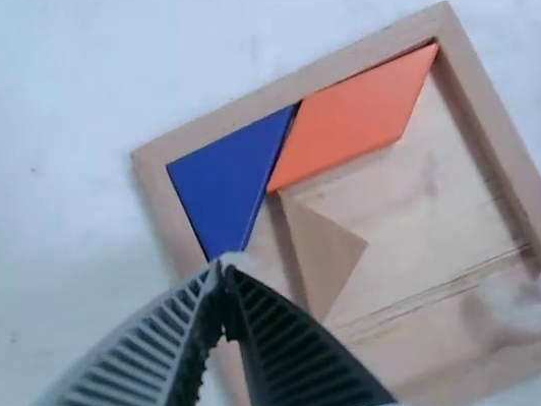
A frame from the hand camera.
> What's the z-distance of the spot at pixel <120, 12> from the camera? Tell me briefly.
Roughly 17.5 cm from the viewpoint.
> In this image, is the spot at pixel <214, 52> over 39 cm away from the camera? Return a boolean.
false
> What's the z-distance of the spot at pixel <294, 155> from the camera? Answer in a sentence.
That's 16.7 cm.
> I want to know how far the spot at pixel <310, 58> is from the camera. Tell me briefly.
About 17.0 cm from the camera.
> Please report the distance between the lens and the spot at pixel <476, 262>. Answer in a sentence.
The spot at pixel <476, 262> sits about 16.3 cm away.
